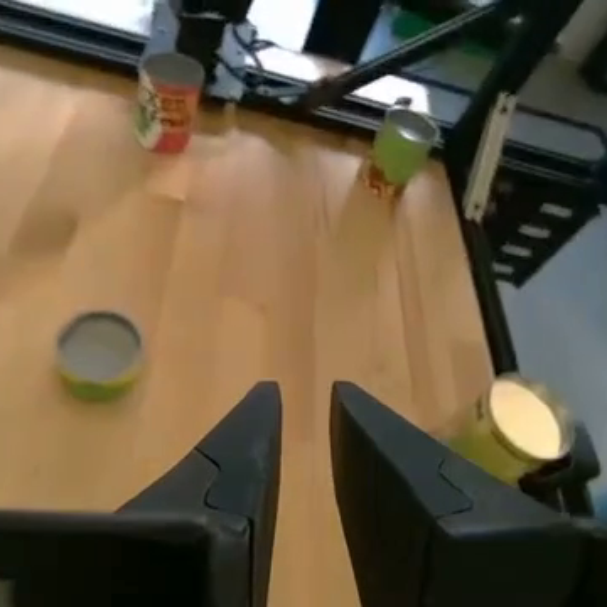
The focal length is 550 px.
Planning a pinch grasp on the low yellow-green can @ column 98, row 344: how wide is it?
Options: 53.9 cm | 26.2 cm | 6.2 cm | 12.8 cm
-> 6.2 cm
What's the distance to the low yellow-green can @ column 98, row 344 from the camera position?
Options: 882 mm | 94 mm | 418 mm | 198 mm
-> 418 mm
